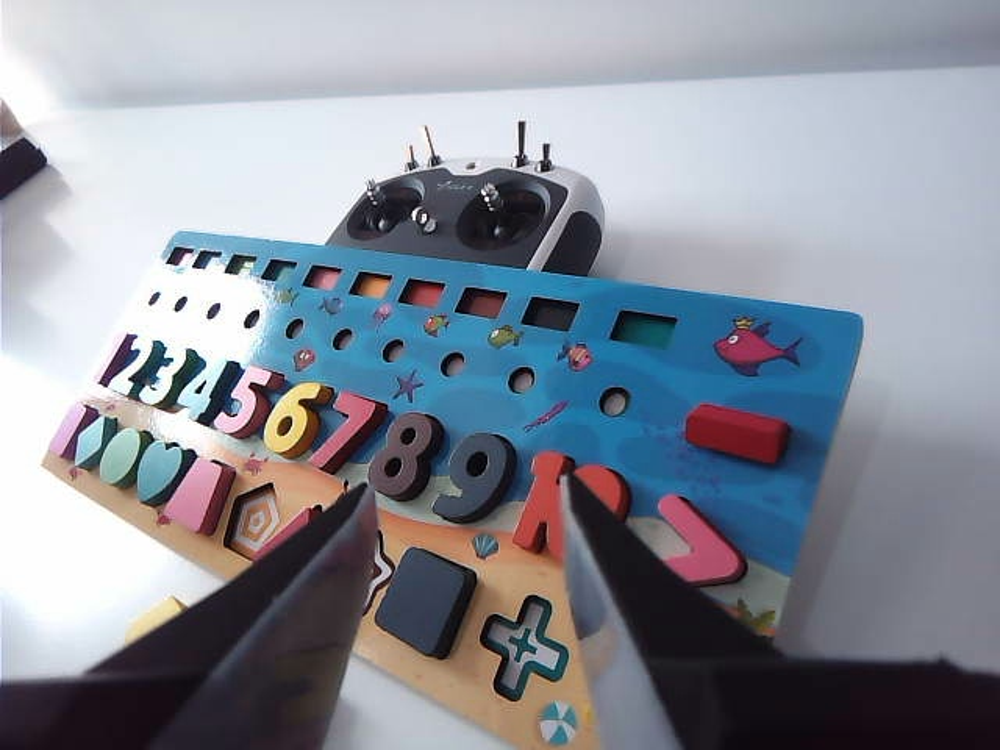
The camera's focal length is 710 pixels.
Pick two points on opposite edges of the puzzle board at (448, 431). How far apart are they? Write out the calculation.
Real span: about 19.0 cm
Endpoints: (414, 686), (471, 263)
Apparent span = sqrt((471 - 414)^2 + (686 - 263)^2) = 427 px
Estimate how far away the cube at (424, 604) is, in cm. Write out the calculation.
Real span: about 3.5 cm
Endpoints: (407, 644), (445, 558)
Apparent span = sqrt((445 - 407)^2 + (644 - 558)^2) = 94 px
Depth = focal length * real span / apparent span = 710 * 3.5 / 94 = 26.4 cm
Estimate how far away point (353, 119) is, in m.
0.656
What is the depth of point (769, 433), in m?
0.238
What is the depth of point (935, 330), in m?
0.315
